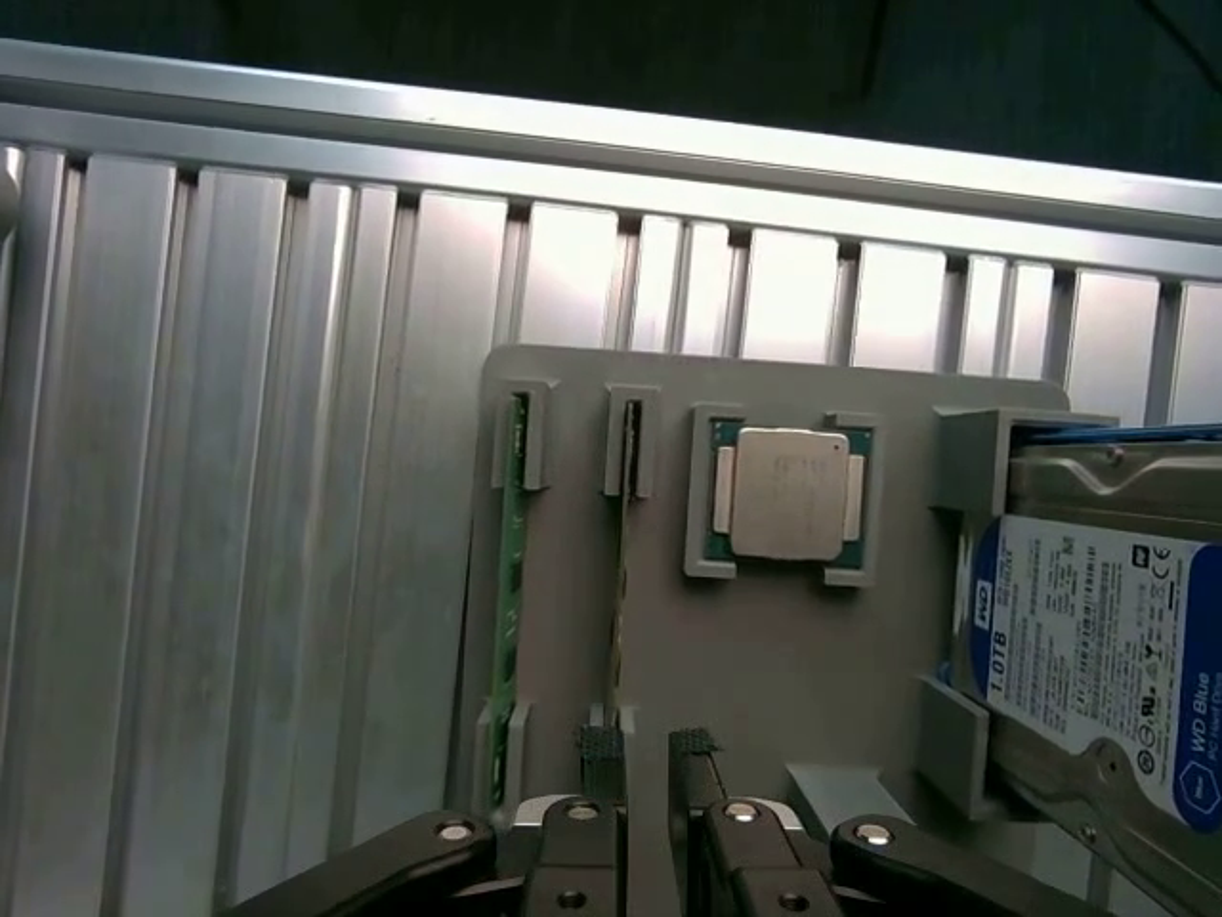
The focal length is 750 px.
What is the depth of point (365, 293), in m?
0.268
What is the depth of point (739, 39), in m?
1.123
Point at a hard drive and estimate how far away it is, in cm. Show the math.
Location: (1089, 639)
Edges: (1087, 434), (1087, 843)
Size in the image = 843 - 434 = 409 px
Real size ≈ 10.4 cm
Distance = focal length · real size / size in the image = 750 · 10.4 / 409 = 19.1 cm
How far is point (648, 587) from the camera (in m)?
0.262
